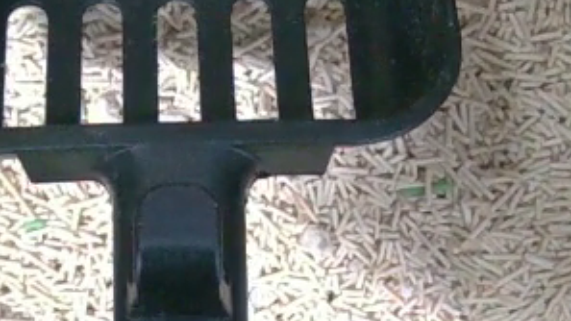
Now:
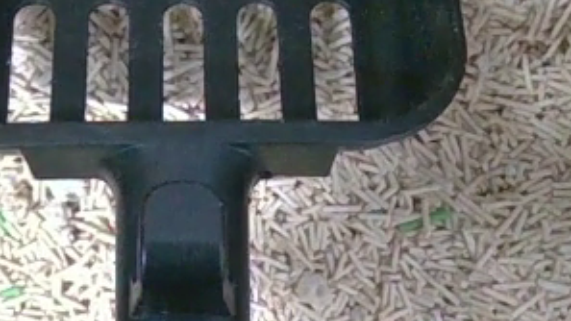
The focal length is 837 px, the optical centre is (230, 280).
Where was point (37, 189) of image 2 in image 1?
hidden
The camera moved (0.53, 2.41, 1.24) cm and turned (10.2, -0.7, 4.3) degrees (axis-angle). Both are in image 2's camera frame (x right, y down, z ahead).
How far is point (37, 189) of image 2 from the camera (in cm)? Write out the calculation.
In image 1: hidden, so can't triangulate
Estimated depth ≈ 19.3 cm
